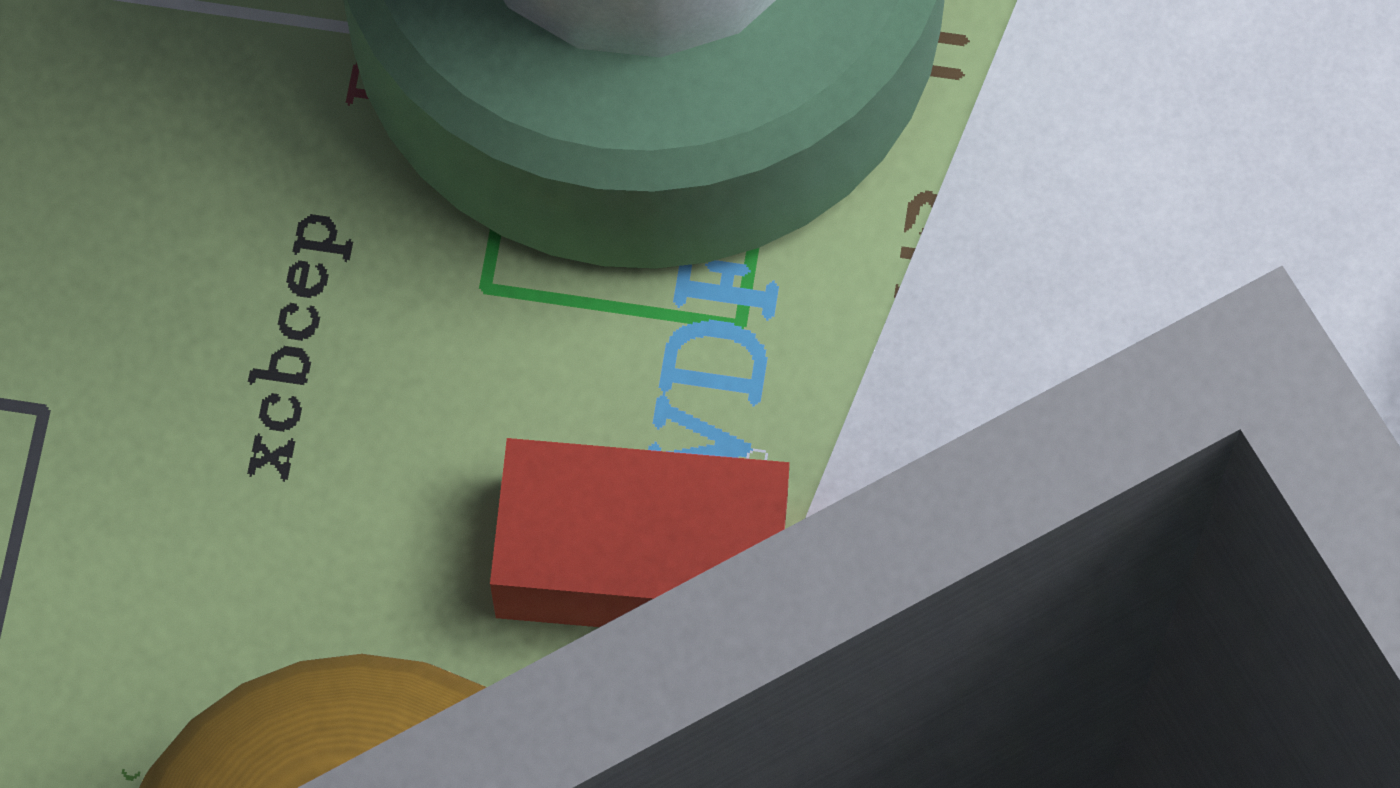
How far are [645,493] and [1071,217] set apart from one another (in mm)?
75

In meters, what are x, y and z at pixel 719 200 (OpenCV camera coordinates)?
(0.003, -0.025, 0.538)

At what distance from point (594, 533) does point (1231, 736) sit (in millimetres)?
175

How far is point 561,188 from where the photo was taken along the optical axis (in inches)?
21.03

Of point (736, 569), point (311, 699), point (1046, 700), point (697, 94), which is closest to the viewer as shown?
point (736, 569)

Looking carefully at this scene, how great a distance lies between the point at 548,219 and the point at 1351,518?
0.241m

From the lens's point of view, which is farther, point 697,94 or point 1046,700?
point 697,94

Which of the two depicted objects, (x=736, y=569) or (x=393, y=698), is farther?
(x=393, y=698)

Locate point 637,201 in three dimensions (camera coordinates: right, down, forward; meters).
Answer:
(-0.008, -0.025, 0.535)

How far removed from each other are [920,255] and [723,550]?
2.21 inches

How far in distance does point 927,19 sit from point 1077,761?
6.32 inches

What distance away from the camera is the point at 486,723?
312 millimetres

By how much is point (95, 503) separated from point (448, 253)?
0.192 ft

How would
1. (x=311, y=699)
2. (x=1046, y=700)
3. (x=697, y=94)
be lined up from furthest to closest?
(x=697, y=94) > (x=311, y=699) > (x=1046, y=700)

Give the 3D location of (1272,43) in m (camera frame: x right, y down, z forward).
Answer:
(0.079, -0.049, 0.572)

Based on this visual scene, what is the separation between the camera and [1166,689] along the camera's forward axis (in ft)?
1.252

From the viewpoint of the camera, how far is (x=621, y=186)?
531 mm

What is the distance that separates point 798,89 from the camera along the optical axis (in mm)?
532

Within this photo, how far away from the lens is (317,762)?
0.481 metres

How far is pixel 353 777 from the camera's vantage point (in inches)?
12.22

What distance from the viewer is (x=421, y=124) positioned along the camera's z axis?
541mm

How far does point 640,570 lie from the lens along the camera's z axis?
53.0cm
